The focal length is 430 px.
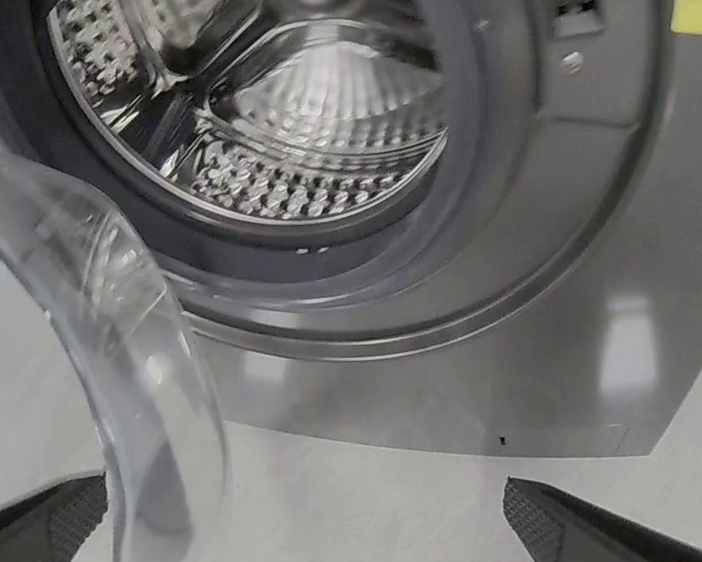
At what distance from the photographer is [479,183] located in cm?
20.4

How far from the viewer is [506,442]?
0.432 meters

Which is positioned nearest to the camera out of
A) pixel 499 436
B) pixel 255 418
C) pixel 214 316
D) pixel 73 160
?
pixel 73 160

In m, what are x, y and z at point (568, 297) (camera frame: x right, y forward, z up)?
(0.129, 0.243, -0.010)

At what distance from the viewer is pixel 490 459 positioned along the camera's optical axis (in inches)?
19.16

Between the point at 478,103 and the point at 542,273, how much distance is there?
4.33 inches

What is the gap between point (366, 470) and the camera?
530 mm

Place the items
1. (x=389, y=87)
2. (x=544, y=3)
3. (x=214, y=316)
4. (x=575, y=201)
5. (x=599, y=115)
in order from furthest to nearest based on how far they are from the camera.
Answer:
(x=389, y=87) > (x=214, y=316) > (x=575, y=201) > (x=599, y=115) > (x=544, y=3)

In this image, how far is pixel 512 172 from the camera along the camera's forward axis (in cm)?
19.6

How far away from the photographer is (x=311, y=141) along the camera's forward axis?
49.8cm

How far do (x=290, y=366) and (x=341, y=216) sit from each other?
0.156m

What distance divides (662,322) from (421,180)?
0.180 m

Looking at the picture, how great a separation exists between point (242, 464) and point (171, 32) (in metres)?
0.612

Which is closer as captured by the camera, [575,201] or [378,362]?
[575,201]

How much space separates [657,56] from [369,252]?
19.2cm

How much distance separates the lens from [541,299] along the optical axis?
250 millimetres

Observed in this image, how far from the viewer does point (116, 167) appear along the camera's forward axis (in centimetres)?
33.2

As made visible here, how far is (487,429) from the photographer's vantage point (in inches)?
16.26

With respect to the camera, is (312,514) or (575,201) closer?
(575,201)

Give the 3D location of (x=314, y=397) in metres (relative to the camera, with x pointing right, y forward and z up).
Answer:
(-0.038, 0.451, -0.125)

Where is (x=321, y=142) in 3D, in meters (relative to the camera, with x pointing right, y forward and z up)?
(-0.033, 0.493, 0.164)

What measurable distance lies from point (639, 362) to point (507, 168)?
19.1 cm

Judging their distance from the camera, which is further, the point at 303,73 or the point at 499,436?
the point at 303,73
